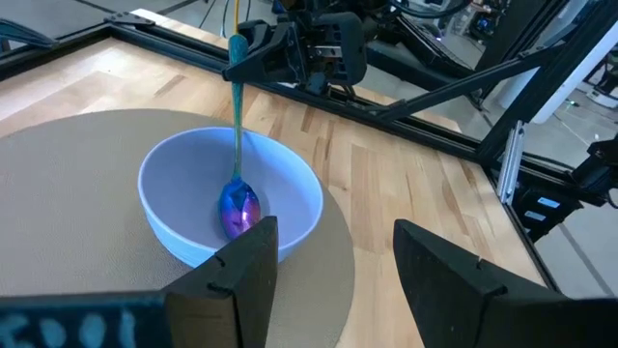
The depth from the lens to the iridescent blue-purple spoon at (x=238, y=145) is 31.9 cm.
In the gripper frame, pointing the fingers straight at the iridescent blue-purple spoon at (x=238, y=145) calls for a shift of 8.5 cm to the left and 2.4 cm down.
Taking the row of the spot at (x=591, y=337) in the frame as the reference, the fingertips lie above it.
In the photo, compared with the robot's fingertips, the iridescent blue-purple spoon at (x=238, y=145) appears higher.
